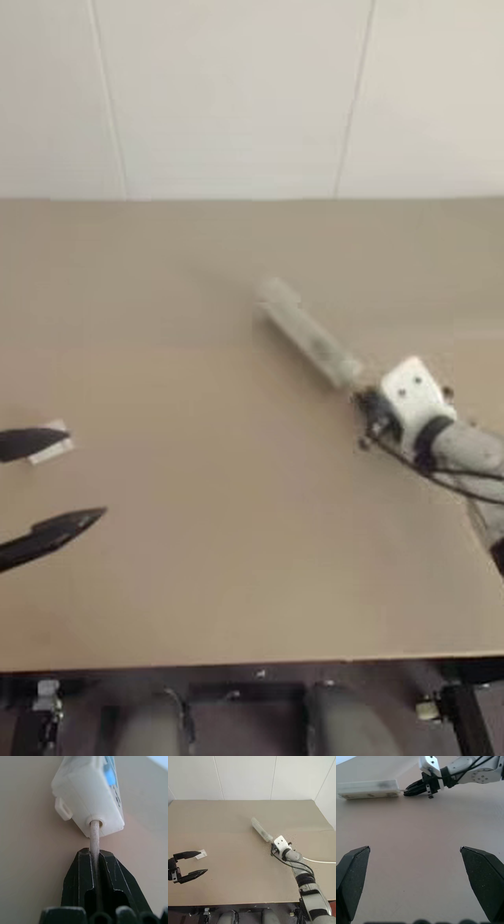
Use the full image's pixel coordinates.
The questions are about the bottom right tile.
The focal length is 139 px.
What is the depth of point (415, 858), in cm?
26.8
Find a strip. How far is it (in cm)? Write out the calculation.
Location: (368, 789)
Edges: (337, 791), (398, 787)
Size in pixels = √((398 − 337)² + (791 − 787)²) = 61 px
True size ≈ 19.2 cm
Depth = focal length × true size / size in pixels = 139 × 19.2 / 61 = 43.8 cm
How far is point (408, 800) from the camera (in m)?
0.42
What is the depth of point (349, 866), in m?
0.07
